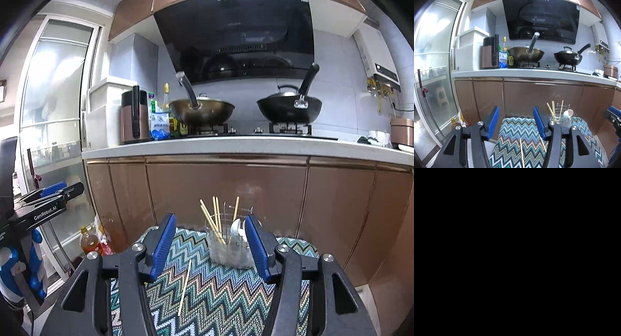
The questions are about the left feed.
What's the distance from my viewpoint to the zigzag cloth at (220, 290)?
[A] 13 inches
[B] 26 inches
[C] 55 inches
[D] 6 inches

A

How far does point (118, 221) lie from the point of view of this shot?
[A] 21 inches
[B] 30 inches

B

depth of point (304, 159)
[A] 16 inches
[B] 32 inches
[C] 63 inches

A

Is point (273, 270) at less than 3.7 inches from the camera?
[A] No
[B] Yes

B

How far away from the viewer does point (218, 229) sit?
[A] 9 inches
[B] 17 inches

B

